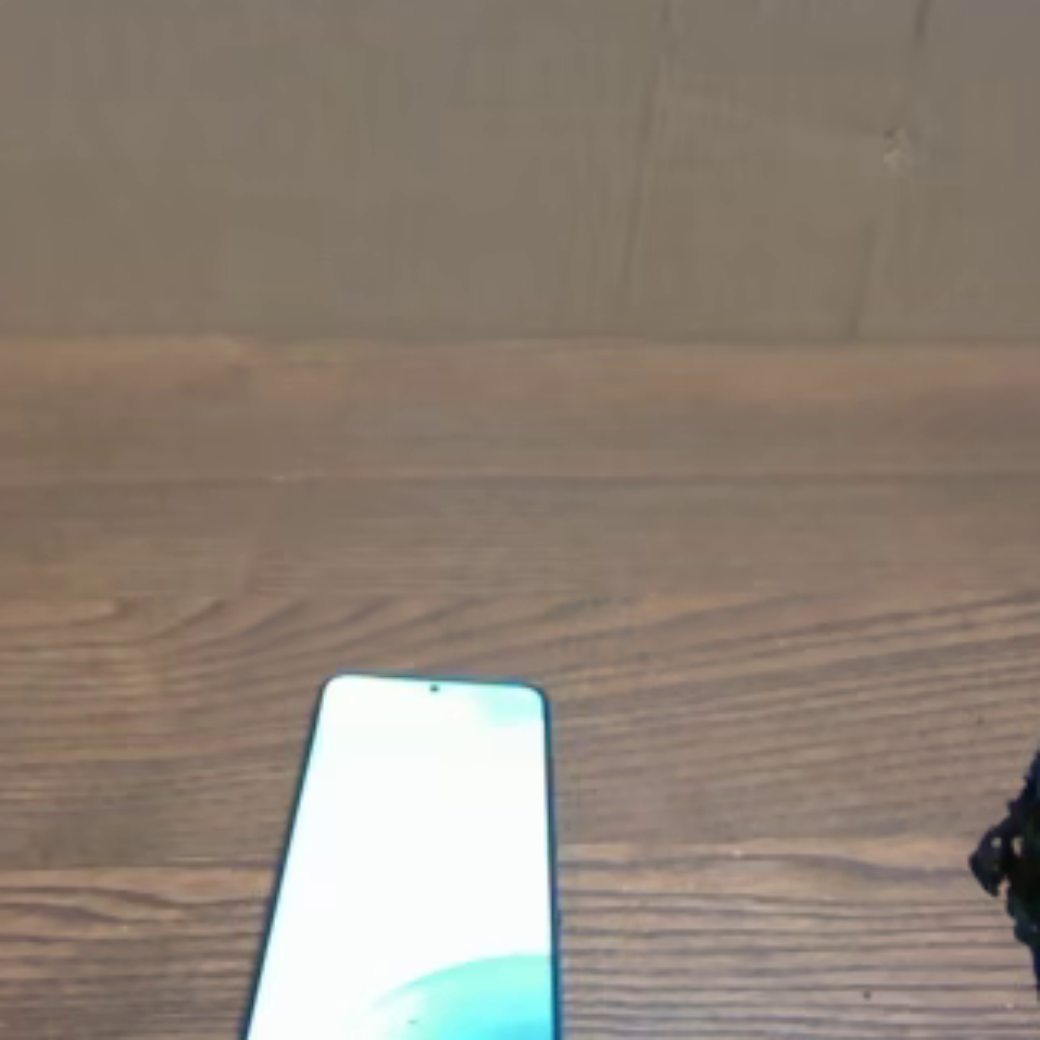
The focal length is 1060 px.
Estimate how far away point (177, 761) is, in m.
0.33
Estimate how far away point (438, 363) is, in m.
0.59
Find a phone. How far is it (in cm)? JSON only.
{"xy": [409, 953], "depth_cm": 26.5}
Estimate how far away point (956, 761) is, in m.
0.34
